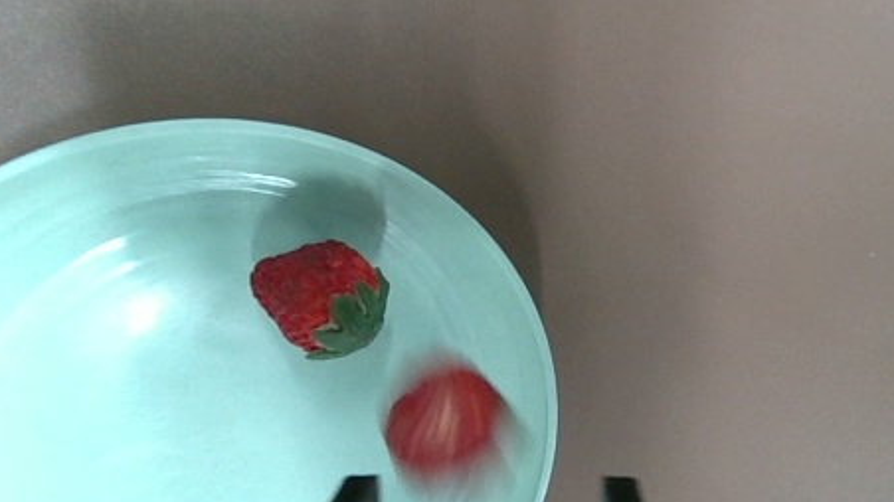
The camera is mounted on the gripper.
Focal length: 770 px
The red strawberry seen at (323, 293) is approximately 1.1 in in width.
